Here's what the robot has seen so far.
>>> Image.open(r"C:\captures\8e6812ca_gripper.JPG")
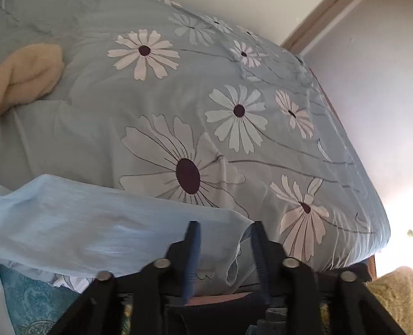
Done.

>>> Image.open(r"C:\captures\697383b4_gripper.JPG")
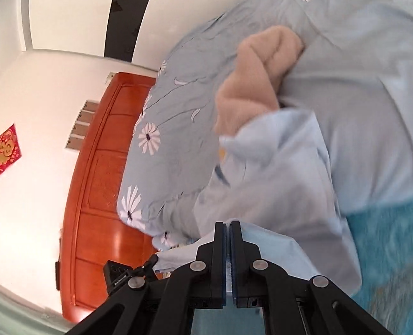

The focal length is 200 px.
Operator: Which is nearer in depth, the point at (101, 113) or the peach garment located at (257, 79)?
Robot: That's the peach garment located at (257, 79).
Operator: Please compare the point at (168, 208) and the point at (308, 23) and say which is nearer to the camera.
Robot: The nearer one is the point at (308, 23).
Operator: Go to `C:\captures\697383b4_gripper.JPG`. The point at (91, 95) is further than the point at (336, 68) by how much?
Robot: 107.2cm farther.
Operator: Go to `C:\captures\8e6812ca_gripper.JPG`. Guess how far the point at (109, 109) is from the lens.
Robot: Approximately 29.3cm.
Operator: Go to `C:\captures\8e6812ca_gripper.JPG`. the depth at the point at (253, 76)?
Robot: 57.0cm.
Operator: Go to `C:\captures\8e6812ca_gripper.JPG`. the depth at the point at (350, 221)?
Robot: Roughly 41.1cm from the viewpoint.
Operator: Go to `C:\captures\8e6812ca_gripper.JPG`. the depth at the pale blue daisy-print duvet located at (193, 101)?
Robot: Approximately 40.1cm.
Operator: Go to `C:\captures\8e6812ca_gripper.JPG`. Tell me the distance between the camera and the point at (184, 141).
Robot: It's about 33.1cm away.
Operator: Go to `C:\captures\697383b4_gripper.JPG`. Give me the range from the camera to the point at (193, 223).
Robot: It's 51.9cm away.
